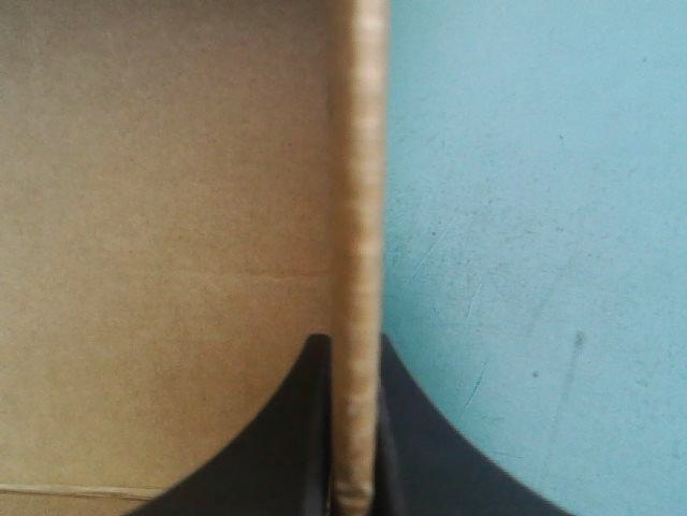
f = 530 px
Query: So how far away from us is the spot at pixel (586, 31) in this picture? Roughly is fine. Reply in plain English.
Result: Depth: 41 cm.
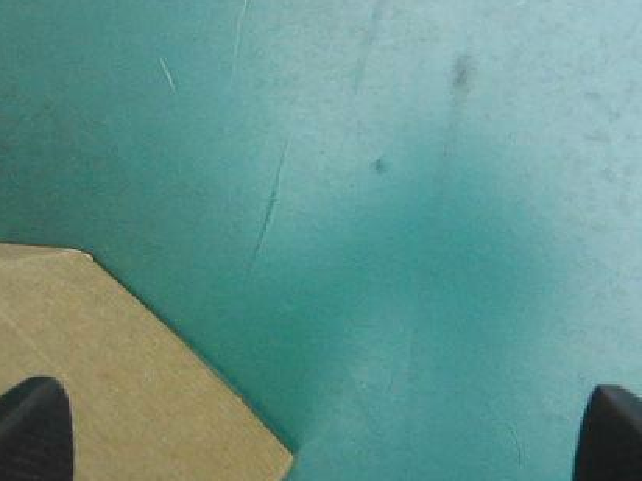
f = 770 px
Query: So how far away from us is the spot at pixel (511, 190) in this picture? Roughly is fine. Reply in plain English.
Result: Depth: 24 cm.
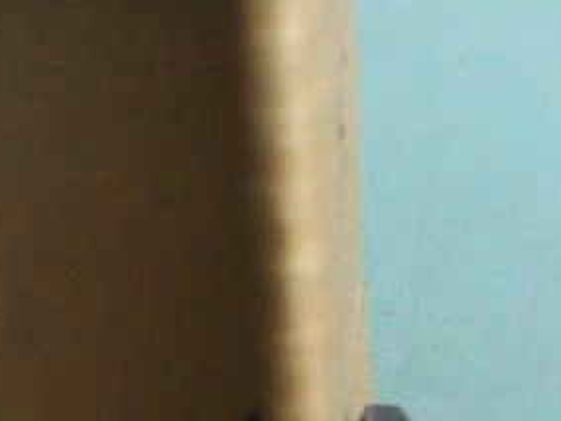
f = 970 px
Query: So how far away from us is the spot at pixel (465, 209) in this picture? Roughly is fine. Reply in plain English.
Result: Depth: 46 cm.
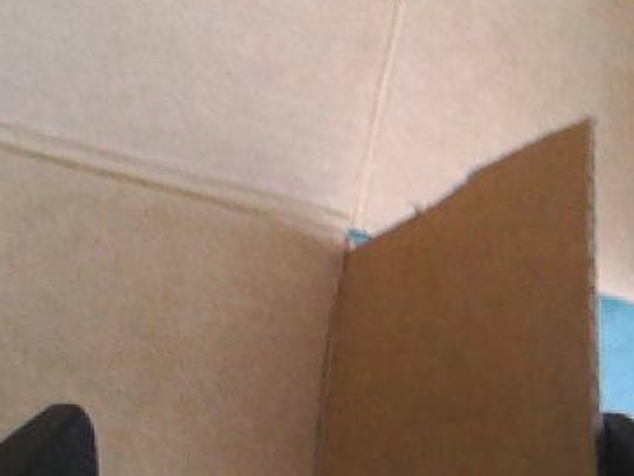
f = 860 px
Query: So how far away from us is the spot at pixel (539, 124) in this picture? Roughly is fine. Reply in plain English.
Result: Depth: 24 cm.
